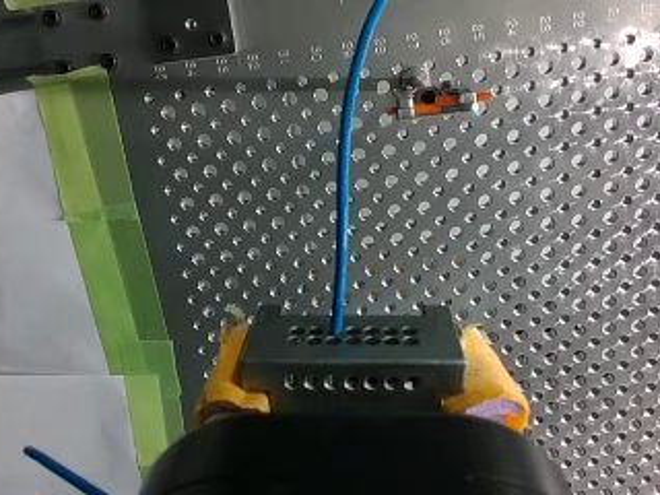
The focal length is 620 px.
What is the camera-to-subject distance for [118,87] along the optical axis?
407mm

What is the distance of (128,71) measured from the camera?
403mm

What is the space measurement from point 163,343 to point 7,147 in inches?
6.70

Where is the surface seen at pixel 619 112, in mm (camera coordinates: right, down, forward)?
(182, -85, 390)

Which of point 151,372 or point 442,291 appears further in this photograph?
point 151,372

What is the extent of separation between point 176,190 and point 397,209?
0.15 m

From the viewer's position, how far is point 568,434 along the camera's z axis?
459 millimetres

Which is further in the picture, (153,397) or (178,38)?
(153,397)

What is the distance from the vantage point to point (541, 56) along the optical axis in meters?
0.38

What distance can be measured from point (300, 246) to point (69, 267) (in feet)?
0.55

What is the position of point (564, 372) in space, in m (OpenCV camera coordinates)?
(0.170, 0.091, 0.447)

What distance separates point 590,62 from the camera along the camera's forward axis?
0.38 meters

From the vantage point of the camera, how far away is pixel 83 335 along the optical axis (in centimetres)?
46.2

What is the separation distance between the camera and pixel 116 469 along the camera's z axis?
49.8 centimetres

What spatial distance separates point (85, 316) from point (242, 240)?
0.13 m

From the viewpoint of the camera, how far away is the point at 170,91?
1.330 feet

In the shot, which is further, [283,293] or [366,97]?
[283,293]
